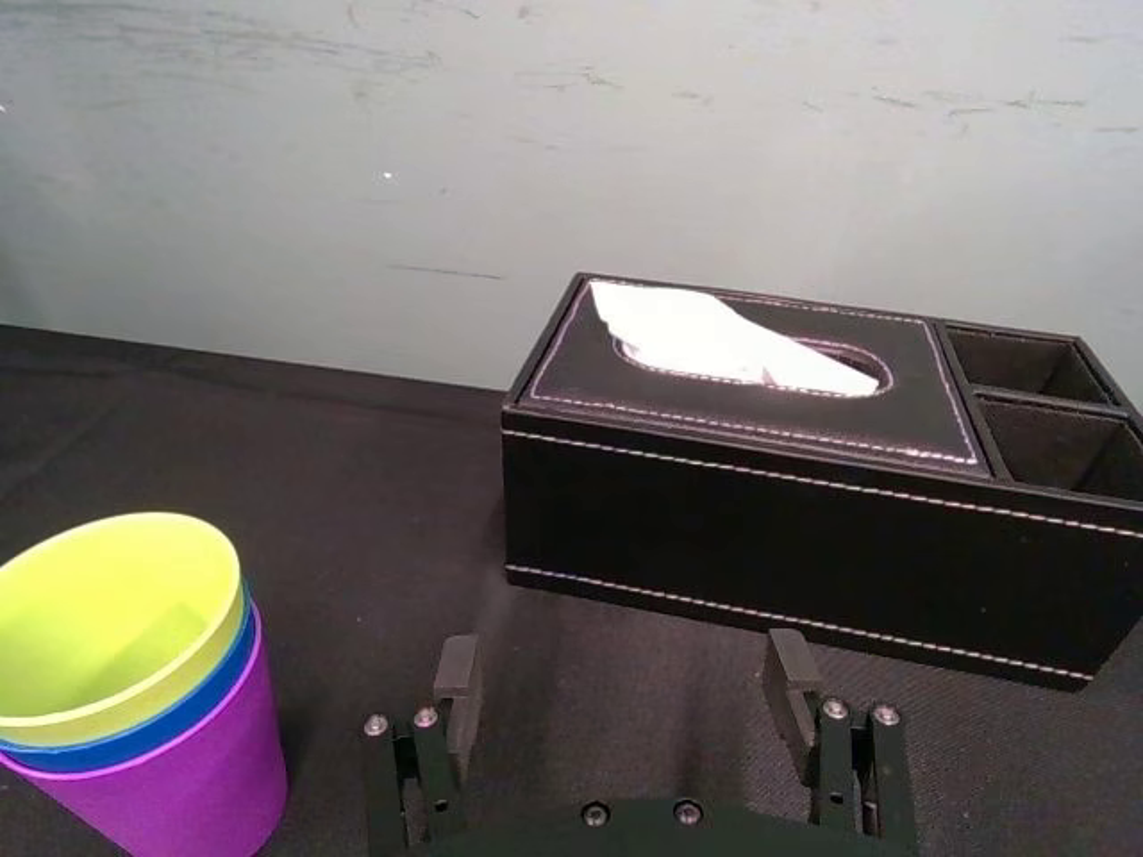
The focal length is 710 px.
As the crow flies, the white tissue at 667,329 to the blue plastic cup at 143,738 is 21.6 cm.
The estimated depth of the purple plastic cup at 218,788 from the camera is 18.6 cm.
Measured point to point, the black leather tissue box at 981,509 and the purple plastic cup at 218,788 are 24.6 cm apart.
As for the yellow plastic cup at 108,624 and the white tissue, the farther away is the white tissue.
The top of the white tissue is 11.4 cm above the table.
